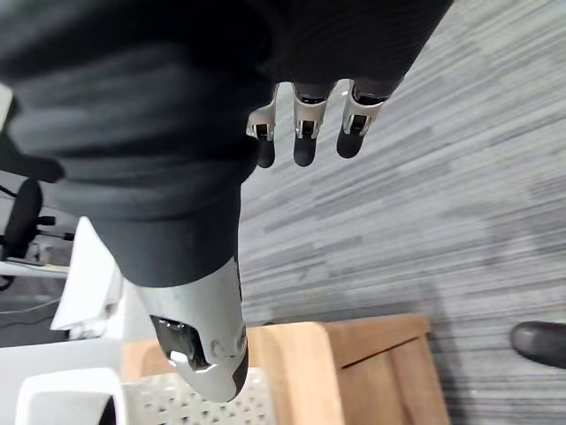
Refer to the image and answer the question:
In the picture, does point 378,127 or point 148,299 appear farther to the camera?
point 378,127

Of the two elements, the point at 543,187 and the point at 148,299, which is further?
the point at 543,187

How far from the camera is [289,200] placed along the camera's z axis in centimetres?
86.7

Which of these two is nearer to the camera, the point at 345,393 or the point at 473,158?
the point at 345,393

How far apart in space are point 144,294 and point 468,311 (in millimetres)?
608

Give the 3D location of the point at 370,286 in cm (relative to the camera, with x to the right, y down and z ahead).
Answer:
(22.6, 15.1, 63.0)

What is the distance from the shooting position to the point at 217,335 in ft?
0.228

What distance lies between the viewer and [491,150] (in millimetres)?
533

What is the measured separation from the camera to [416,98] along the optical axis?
2.156ft

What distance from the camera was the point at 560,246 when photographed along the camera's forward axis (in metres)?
0.438

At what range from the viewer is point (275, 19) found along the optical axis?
44 mm

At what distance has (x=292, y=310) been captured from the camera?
769 mm

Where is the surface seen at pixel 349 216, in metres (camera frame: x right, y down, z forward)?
(0.197, -0.016, 0.707)

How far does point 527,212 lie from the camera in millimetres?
476

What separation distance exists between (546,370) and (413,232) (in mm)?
309

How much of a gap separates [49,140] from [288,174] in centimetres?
86.6

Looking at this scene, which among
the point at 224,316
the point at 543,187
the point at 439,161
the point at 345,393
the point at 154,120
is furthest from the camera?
the point at 439,161

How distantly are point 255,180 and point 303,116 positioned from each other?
86.9cm

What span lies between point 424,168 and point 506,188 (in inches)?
6.13

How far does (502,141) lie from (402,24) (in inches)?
25.51

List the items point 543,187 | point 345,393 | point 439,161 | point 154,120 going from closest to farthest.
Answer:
point 154,120 < point 345,393 < point 543,187 < point 439,161

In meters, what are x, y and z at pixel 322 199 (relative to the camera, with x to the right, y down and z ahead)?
(0.137, -0.066, 0.778)

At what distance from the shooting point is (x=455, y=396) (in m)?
0.487
